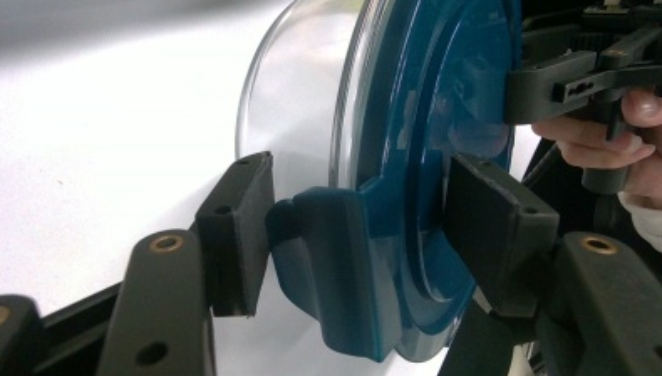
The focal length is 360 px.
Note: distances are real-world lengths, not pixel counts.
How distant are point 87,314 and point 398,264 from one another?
7.2cm

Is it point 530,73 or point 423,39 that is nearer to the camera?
point 423,39

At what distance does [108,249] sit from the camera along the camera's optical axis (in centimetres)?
14.7

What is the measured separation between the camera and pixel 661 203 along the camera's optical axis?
0.900 ft

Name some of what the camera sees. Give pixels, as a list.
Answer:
- clear bowl (295, 89)

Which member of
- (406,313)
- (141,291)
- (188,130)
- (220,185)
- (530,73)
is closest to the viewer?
(141,291)

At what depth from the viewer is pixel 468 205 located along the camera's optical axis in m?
0.10

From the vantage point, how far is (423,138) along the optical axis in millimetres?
96

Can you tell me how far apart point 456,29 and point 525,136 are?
0.37m

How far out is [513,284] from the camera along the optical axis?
8.1 centimetres

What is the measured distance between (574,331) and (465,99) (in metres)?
0.08

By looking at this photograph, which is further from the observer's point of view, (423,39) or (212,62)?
(212,62)

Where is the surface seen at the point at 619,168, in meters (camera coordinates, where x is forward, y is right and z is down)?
(0.234, 0.189, -0.013)

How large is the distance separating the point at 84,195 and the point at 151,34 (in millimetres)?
98

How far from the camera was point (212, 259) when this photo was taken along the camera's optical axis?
79 mm

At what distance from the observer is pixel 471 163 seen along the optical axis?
9.8 centimetres

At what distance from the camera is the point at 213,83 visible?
206mm

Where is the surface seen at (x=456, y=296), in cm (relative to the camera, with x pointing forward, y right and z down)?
(16.0, 5.6, 4.8)
